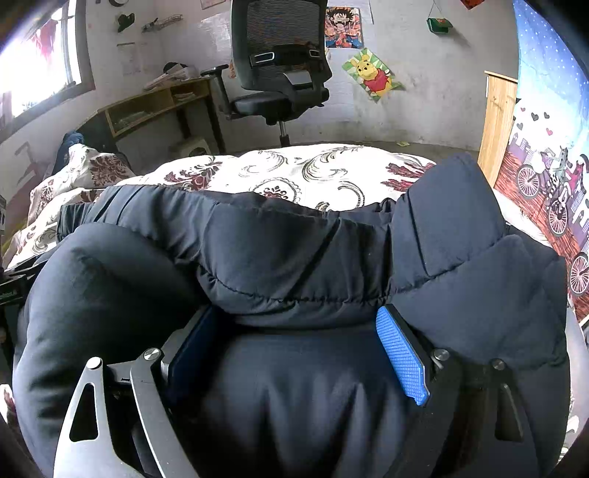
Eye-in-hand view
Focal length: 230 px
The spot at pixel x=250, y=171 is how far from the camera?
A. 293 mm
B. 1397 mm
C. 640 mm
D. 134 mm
A

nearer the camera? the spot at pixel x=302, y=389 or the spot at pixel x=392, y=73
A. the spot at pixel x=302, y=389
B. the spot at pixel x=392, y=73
A

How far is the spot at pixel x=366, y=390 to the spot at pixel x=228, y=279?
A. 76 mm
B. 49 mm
A

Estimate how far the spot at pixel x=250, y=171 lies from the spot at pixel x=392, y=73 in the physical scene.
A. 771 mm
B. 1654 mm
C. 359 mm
B

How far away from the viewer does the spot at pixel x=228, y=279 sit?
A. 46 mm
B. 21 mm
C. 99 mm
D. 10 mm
C

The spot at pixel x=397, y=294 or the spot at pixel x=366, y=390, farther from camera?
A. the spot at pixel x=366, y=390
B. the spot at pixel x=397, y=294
B

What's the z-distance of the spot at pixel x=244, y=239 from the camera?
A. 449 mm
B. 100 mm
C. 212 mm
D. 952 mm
B

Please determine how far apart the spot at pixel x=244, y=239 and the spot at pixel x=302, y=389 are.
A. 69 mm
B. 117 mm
A

